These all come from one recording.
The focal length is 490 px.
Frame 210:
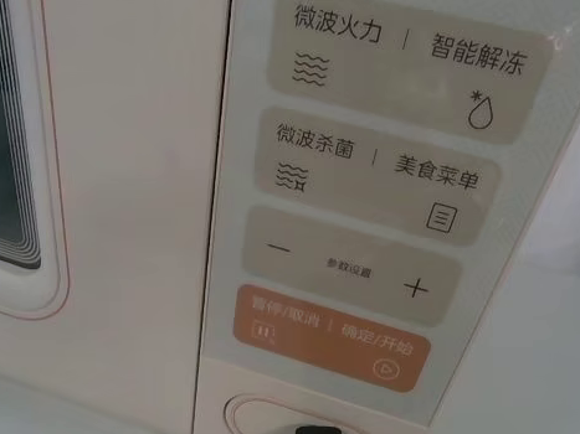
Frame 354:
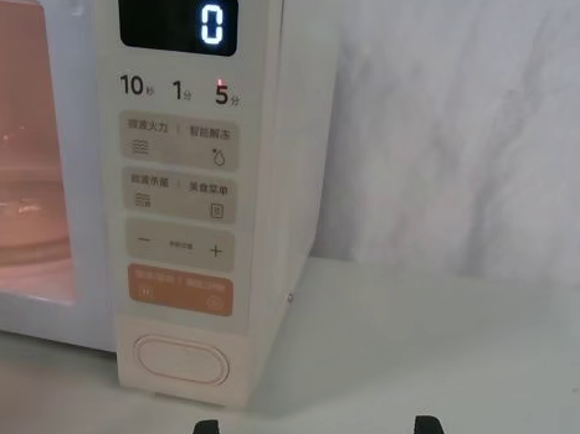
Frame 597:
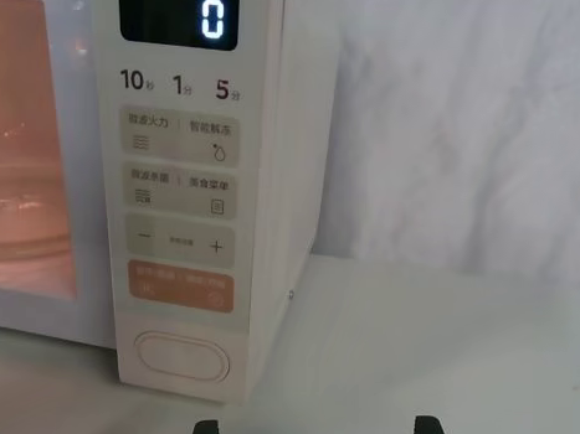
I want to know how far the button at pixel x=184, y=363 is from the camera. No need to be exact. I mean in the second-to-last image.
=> Depth: 28 centimetres.
